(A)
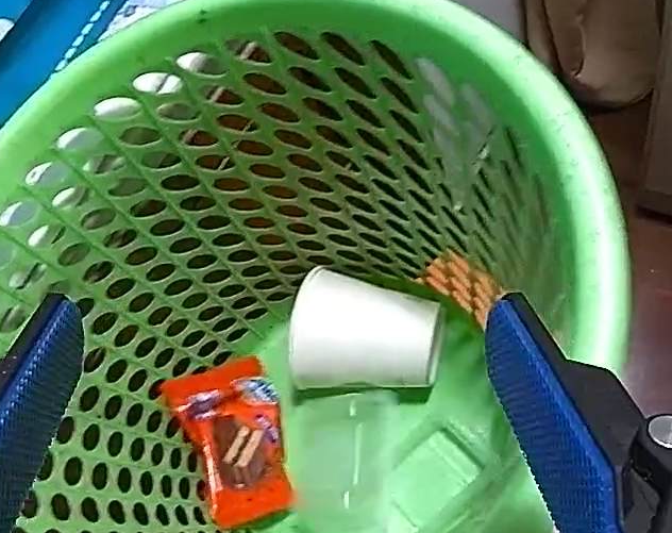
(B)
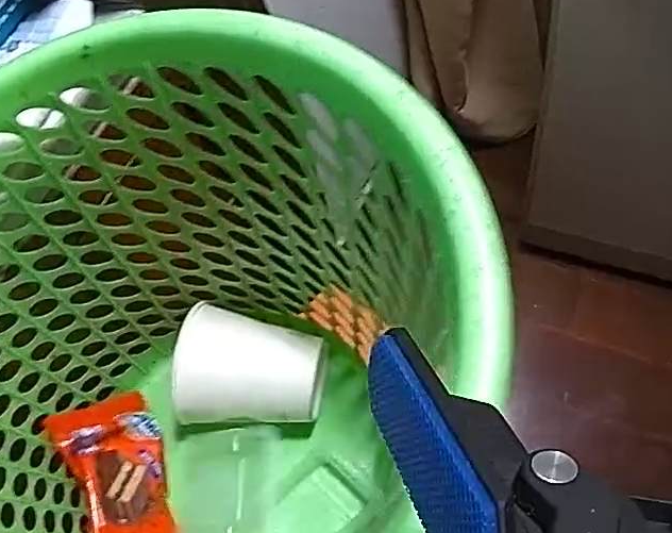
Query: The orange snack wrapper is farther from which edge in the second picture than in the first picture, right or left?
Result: Right
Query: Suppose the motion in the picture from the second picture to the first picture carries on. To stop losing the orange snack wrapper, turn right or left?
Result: Right
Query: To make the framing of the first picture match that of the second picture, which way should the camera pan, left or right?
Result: Right
